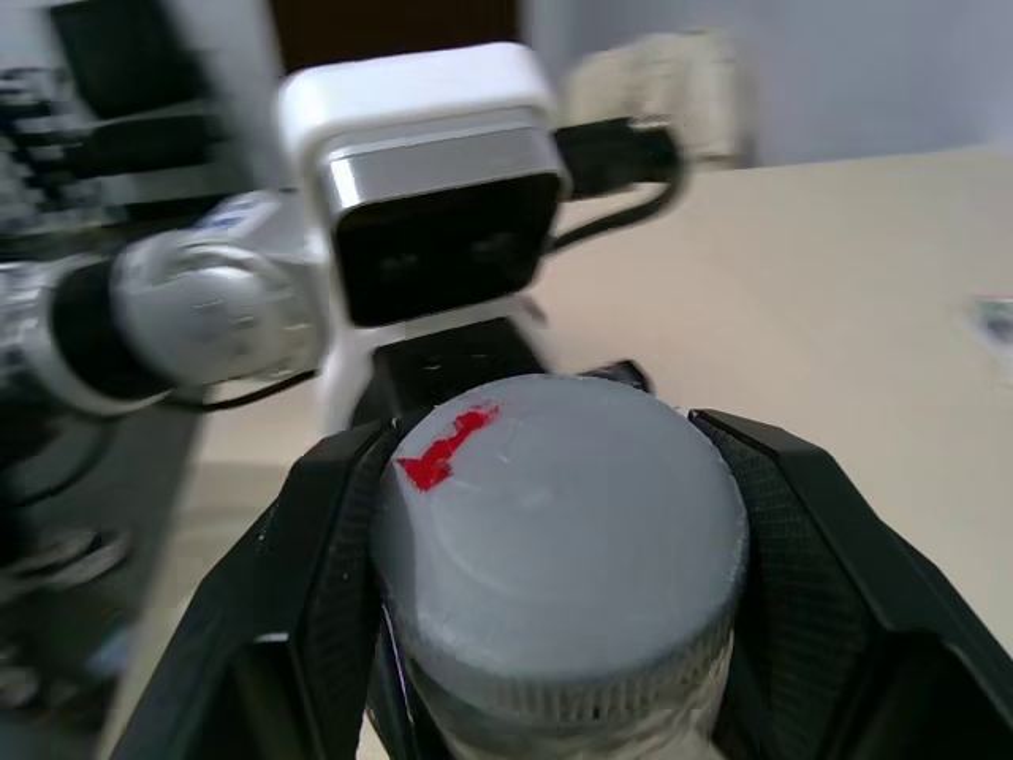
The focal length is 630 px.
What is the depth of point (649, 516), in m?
0.073
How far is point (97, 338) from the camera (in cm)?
21.1
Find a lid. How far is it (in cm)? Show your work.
Position in the image: (556, 540)
Edges: (377, 566), (744, 566)
Size in pixels = 744 - 377 = 367 px
Actual size ≈ 4.2 cm
Depth = focal length * actual size / size in pixels = 630 * 4.2 / 367 = 7.2 cm
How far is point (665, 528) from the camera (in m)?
0.072
